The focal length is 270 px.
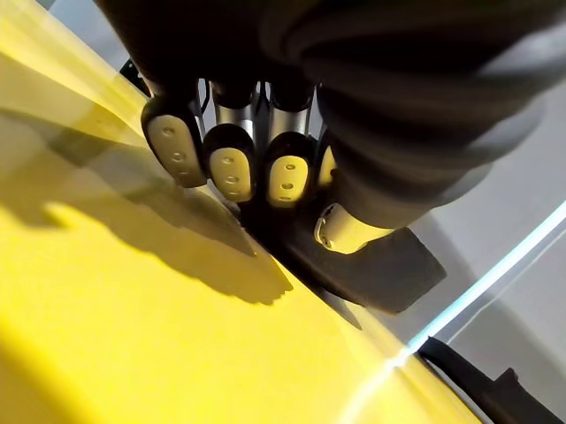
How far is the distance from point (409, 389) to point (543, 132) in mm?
931

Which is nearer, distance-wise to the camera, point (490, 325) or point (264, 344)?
point (264, 344)

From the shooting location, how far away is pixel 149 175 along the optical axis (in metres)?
0.109

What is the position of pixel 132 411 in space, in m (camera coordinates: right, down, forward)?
(-0.022, 0.026, 0.036)

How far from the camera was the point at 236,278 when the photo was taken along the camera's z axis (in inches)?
3.38

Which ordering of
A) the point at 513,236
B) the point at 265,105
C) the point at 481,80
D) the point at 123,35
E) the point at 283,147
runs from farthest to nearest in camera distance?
the point at 513,236 → the point at 265,105 → the point at 283,147 → the point at 123,35 → the point at 481,80

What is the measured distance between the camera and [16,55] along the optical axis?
0.115 m

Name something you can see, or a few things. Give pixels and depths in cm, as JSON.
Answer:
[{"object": "housing", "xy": [371, 266], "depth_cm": 14.3}]

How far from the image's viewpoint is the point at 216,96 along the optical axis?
96mm

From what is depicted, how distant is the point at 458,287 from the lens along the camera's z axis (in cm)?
77.7

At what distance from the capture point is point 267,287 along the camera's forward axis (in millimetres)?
96

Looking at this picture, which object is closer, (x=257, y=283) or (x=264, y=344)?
(x=264, y=344)

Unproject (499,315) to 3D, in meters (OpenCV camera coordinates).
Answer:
(0.634, 0.288, 0.791)

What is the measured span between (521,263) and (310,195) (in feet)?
3.167

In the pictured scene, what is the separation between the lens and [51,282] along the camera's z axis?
4.3 cm

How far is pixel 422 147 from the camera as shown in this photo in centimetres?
5.6

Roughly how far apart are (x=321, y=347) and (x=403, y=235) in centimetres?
7.7

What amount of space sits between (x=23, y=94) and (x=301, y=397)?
0.129 m
